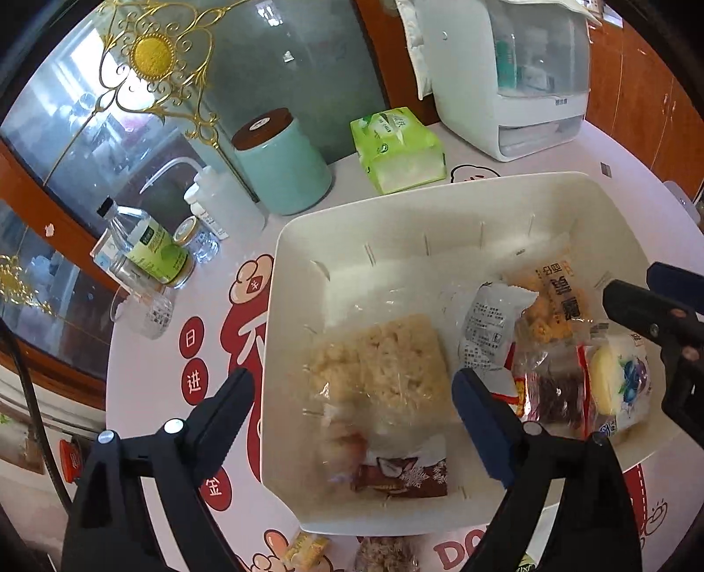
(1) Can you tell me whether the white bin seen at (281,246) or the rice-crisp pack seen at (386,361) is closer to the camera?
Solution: The rice-crisp pack.
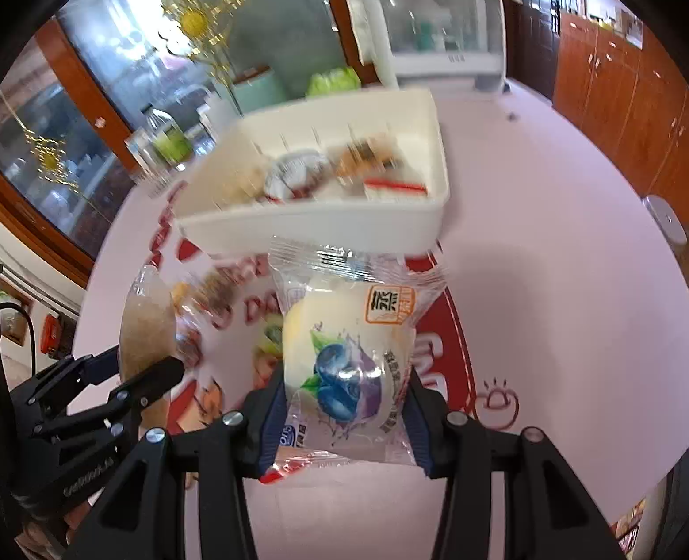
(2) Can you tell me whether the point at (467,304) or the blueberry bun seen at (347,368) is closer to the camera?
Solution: The blueberry bun seen at (347,368).
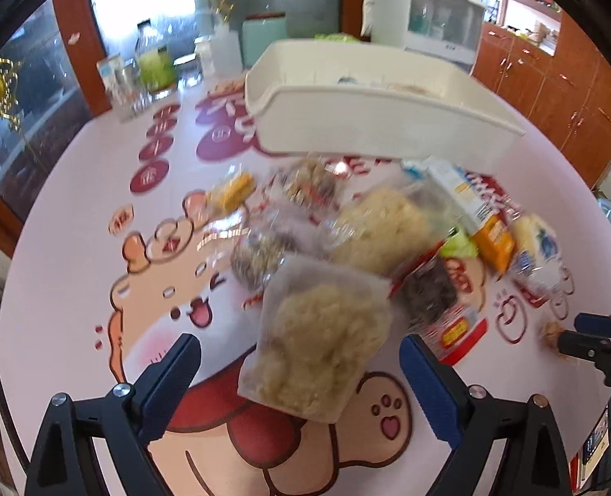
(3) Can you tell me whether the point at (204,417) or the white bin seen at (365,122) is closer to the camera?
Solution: The point at (204,417).
